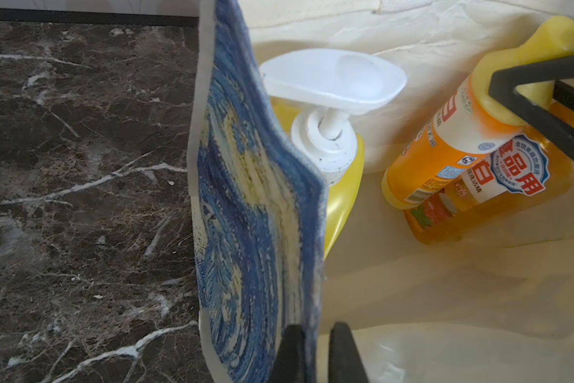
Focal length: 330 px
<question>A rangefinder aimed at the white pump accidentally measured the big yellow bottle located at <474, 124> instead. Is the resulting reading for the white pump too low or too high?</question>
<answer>too high</answer>
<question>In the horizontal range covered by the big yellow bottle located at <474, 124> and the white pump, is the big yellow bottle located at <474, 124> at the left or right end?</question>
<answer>right</answer>
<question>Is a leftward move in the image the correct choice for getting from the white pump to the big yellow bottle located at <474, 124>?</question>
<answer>no</answer>
